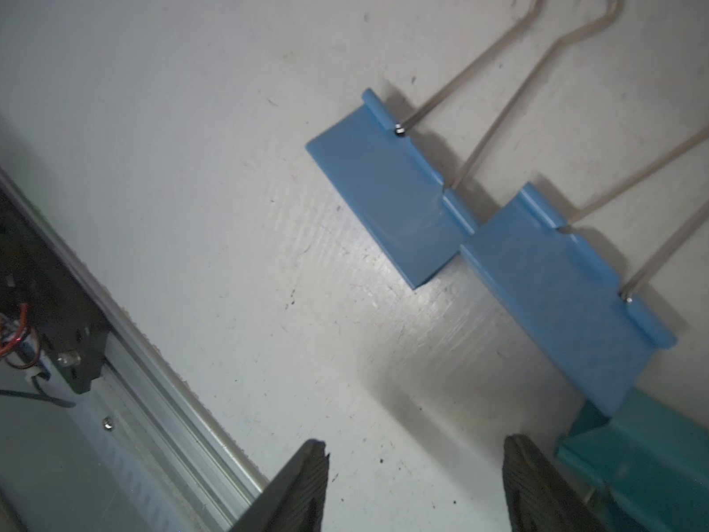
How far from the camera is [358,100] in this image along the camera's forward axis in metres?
0.10

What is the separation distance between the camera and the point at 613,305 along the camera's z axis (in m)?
0.07

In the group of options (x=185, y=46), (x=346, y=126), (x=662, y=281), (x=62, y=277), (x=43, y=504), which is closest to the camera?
(x=662, y=281)

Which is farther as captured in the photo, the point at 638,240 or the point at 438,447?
the point at 438,447

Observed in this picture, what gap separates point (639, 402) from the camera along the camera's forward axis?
0.219ft

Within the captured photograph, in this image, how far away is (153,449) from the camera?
0.20 meters

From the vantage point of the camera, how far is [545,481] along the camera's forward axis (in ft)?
0.21

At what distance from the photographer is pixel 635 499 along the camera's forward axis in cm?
6.0

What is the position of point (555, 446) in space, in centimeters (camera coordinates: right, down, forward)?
(6.0, 5.0, 8.1)

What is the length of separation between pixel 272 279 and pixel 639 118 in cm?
12.4

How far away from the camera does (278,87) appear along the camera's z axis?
111mm

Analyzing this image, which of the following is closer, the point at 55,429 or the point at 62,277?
the point at 62,277

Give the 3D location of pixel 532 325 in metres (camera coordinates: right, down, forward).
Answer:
(0.043, 0.013, 0.067)

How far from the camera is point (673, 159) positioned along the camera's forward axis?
6.1cm

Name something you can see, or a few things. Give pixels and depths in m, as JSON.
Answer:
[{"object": "teal clip", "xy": [667, 460], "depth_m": 0.057}]

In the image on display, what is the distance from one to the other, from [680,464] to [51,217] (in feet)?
1.01

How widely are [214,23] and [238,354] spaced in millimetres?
126
